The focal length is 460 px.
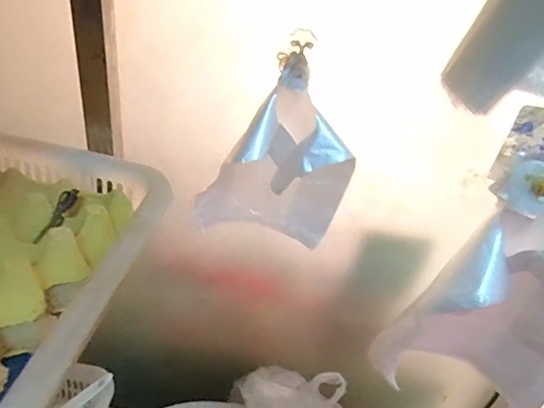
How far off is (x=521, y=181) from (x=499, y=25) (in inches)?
6.40

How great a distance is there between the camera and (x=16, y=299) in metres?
0.274

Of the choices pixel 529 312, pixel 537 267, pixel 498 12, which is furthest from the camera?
pixel 529 312

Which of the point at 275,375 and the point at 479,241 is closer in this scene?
the point at 479,241

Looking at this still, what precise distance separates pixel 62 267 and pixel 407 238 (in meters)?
0.405

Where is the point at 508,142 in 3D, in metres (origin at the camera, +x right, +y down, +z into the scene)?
(0.237, -0.062, 0.461)

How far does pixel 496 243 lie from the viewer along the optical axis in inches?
18.33

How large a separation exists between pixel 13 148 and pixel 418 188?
40.6 cm

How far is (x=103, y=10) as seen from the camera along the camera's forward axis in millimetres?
354

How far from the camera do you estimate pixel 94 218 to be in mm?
374

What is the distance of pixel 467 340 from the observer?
2.056 ft

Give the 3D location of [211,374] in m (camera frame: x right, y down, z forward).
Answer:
(-0.098, 0.276, 0.743)

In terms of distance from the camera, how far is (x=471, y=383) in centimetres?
68.5

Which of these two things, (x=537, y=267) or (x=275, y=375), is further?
(x=275, y=375)

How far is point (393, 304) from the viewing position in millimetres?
657

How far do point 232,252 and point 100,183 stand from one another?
24.0cm

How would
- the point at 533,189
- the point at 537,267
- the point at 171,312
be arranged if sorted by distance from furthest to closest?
the point at 171,312 → the point at 537,267 → the point at 533,189

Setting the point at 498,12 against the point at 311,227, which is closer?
the point at 498,12

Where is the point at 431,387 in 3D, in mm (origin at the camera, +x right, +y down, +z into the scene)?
(253, 291, 729)

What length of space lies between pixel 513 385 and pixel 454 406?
153mm

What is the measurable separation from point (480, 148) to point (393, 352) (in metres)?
0.271

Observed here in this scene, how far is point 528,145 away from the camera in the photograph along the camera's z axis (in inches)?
18.16

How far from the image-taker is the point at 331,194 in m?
0.501
